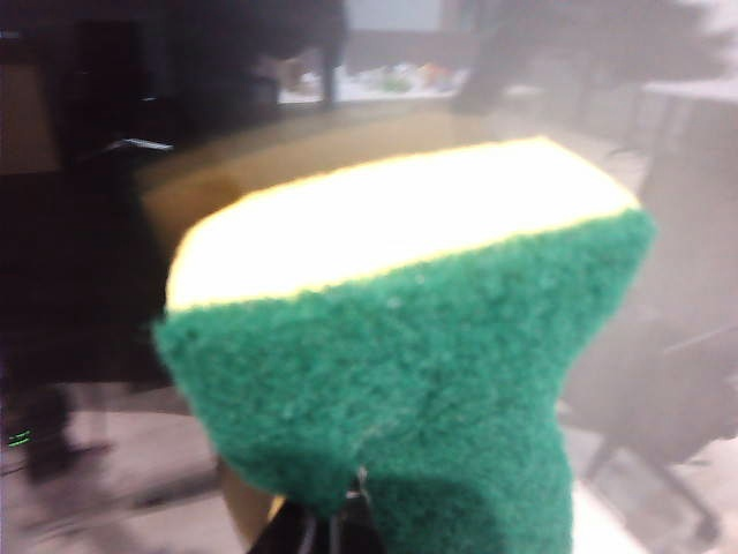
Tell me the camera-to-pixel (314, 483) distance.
Its depth is about 9.3 cm.
